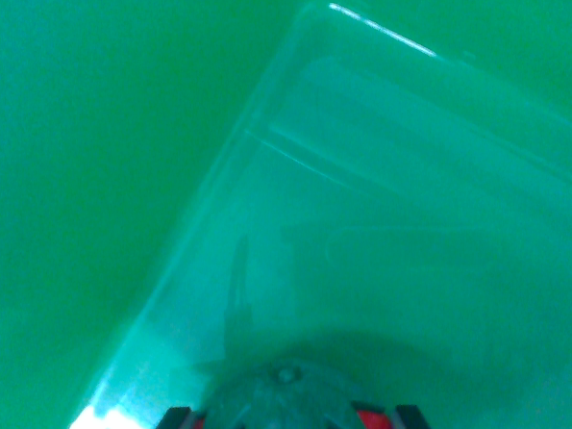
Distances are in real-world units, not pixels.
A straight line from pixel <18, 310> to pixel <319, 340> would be 2.9in long.
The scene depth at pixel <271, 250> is 6.2in.
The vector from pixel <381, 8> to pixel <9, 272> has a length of 4.3in.
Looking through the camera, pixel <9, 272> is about 4.4in away.
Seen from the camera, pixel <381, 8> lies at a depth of 6.2in.
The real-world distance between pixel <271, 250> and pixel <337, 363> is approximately 1.4in.
